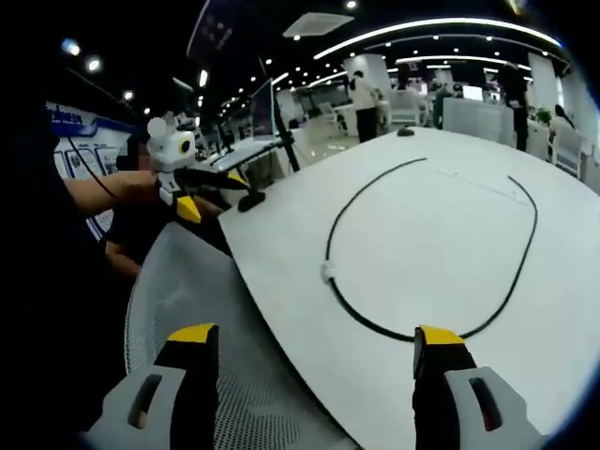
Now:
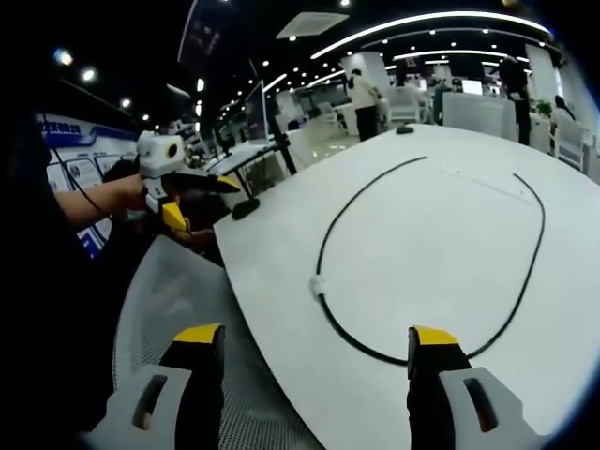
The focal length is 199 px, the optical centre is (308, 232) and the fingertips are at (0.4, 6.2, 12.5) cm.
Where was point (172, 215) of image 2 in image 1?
[187, 208]
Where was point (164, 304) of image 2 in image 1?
[177, 288]
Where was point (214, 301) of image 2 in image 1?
[224, 287]
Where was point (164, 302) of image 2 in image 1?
[176, 286]
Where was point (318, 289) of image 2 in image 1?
[328, 273]
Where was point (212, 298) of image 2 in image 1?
[222, 284]
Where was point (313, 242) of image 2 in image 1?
[320, 233]
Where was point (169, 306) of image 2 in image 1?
[181, 290]
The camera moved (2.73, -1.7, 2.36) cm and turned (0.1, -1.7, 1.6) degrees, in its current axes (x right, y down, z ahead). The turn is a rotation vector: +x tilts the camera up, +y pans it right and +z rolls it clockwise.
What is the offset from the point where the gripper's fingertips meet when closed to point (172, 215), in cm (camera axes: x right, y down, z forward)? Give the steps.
In image 1: (187, 208)
Lens distortion: too large to triangulate
Depth by eye ≈ 22.1 cm
Right of the camera ≈ -18.4 cm
Down from the camera ≈ -2.4 cm
Offset = (right, down, depth) - fingertips = (-18.4, -2.4, 22.1) - (0.4, 6.2, 12.5) = (-18.8, -8.6, 9.6) cm
Would the fingertips close on that exact spot? no
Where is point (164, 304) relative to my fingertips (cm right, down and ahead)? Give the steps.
In image 1: (177, 288)
Lens distortion: too large to triangulate
Depth by eye ≈ 22.4 cm
Right of the camera ≈ -21.5 cm
Down from the camera ≈ 10.6 cm
Offset = (right, down, depth) - fingertips = (-21.5, 10.6, 22.4) - (0.4, 6.2, 12.5) = (-21.9, 4.4, 9.9) cm
Would the fingertips close on that exact spot? no
